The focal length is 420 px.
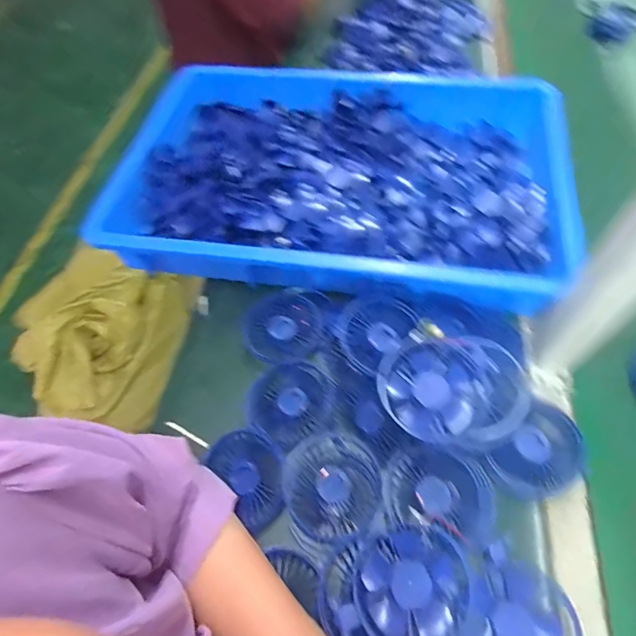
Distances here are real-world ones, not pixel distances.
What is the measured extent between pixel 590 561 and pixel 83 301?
1.076 metres

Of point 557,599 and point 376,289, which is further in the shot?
point 376,289

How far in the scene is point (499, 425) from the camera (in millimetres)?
377

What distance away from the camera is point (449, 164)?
603 millimetres

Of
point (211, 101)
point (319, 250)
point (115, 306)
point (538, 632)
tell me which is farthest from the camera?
point (115, 306)

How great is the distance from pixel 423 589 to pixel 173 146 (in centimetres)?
60.6

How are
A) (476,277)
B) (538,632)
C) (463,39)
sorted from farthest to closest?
(463,39)
(476,277)
(538,632)

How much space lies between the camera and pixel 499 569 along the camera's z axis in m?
0.346

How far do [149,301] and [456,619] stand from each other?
97.6 centimetres

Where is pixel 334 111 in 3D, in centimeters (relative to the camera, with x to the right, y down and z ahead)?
(2.5, -30.9, 63.4)

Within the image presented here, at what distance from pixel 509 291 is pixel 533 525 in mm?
229

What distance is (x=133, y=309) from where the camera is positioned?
1.083 m

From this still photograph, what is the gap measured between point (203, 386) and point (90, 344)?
67.2 centimetres

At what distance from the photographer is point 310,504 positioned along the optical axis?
37.6 centimetres

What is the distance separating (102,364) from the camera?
1074 mm

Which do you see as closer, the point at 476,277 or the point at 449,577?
the point at 449,577

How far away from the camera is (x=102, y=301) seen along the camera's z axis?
1.041m

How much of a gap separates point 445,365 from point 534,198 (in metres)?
0.284

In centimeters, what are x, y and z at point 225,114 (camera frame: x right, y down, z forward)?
(-13.3, -29.3, 60.9)

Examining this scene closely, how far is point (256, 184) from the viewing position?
540 millimetres

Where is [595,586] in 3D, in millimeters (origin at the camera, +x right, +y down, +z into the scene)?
(231, 223, 352)

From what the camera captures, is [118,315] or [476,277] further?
[118,315]

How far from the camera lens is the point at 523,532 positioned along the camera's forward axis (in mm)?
361
